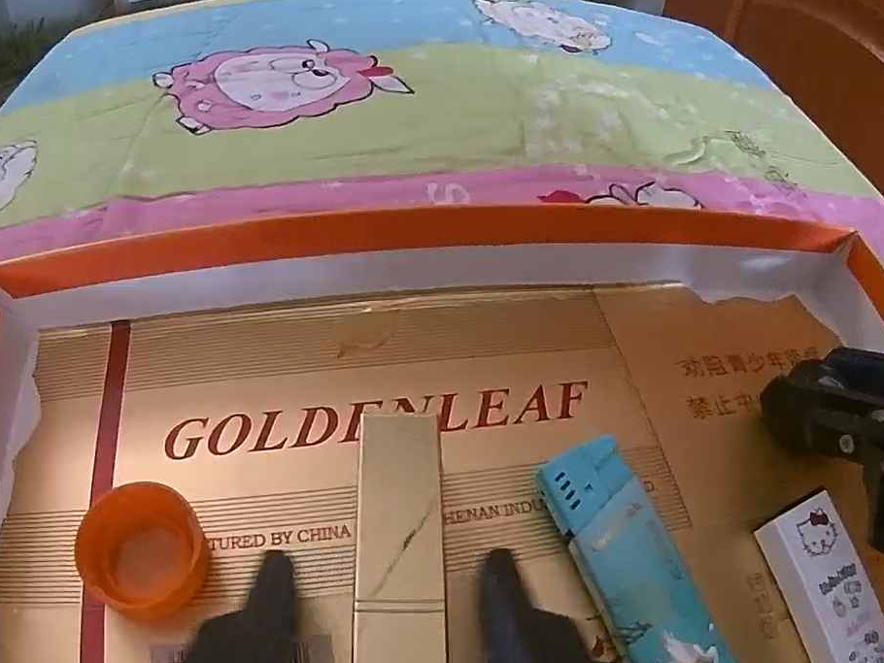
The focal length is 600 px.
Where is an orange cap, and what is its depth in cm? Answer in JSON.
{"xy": [142, 550], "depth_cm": 12.8}
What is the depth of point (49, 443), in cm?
14.6
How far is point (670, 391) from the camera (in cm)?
16.0
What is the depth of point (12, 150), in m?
0.237
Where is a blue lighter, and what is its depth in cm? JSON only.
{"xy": [642, 570], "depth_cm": 11.8}
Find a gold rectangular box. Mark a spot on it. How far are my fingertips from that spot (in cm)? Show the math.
Where the fingertips would meet: pixel (391, 567), depth ≈ 13.1 cm
Gold rectangular box: pixel (399, 550), depth ≈ 11.3 cm
Forward = object depth - fingertip depth = 11.3 - 13.1 = -1.8 cm
Right of the fingertips ≈ 0.2 cm
Down from the fingertips ≈ -0.8 cm
Straight-line distance = sqrt(forward^2 + right^2 + down^2) = sqrt((-1.8)^2 + 0.2^2 + (-0.8)^2) = 2.0 cm
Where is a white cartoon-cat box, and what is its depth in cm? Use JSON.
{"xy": [841, 628], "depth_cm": 10.9}
